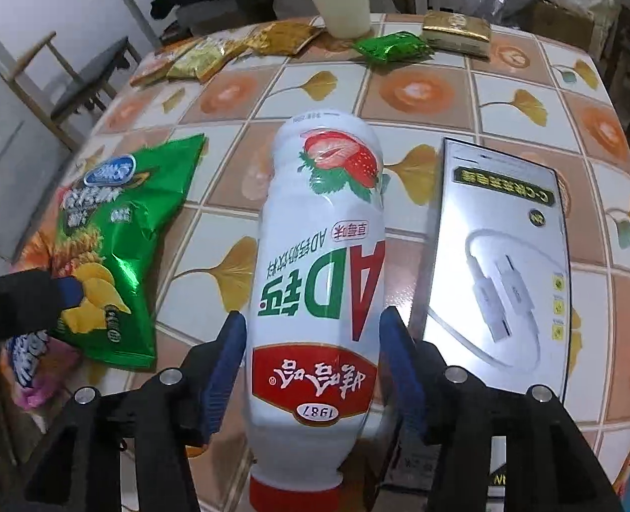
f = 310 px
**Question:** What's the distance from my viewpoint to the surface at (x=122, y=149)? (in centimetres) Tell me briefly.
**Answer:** Estimated at 30.8 cm.

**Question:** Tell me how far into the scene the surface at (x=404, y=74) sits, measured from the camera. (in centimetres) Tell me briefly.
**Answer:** Somewhere near 24.2 cm.

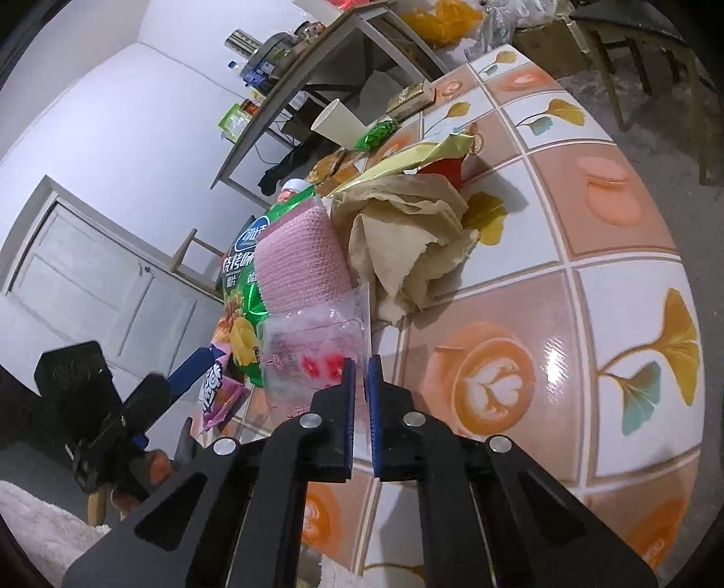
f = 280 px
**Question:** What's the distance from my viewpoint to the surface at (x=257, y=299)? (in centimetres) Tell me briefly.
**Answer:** Estimated at 25.2 cm.

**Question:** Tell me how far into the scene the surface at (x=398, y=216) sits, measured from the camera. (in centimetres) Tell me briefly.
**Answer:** Somewhere near 14.5 cm.

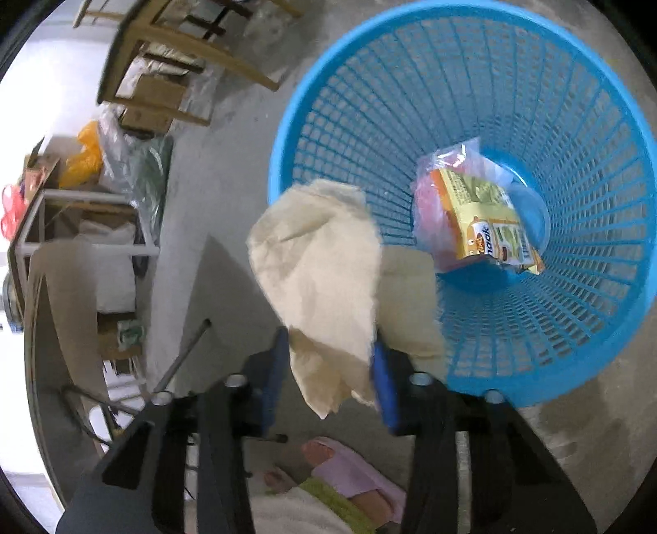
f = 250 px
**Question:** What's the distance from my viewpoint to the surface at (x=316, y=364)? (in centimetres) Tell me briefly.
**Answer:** Estimated at 11.4 cm.

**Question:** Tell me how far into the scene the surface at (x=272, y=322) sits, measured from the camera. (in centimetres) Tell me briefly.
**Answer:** Somewhere near 49.0 cm.

